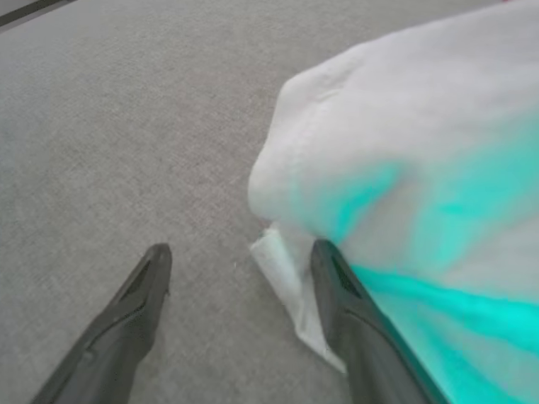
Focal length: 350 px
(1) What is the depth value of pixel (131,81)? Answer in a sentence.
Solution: From where the picture was taken, pixel (131,81) is about 221 millimetres away.
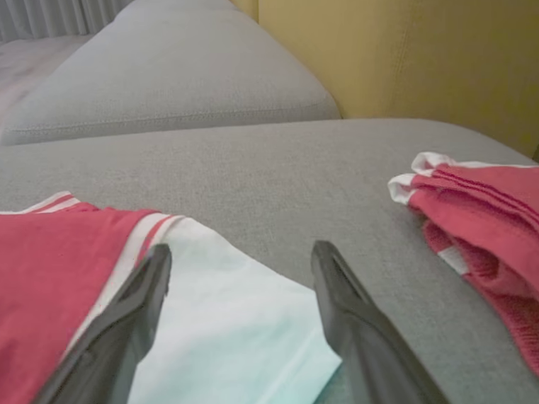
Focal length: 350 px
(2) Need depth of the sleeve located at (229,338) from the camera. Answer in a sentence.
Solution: The distance between the lens and the sleeve located at (229,338) is 152 millimetres.
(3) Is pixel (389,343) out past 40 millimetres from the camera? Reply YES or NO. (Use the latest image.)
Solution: YES
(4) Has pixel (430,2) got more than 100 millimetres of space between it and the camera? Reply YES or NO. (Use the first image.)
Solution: YES
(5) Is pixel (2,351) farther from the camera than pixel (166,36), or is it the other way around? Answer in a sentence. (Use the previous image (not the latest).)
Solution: Between pixel (2,351) and pixel (166,36), the one lying at greater depth is pixel (166,36).
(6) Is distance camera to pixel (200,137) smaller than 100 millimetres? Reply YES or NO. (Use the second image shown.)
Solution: NO
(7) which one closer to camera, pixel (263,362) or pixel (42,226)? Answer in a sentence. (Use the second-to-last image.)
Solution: When pixel (263,362) and pixel (42,226) are compared by distance to the camera, the closer is pixel (263,362).
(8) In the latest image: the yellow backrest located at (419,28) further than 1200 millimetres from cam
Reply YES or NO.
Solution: NO
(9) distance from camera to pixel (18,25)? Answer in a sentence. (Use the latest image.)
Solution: Pixel (18,25) has a depth from the camera of 2925 millimetres.
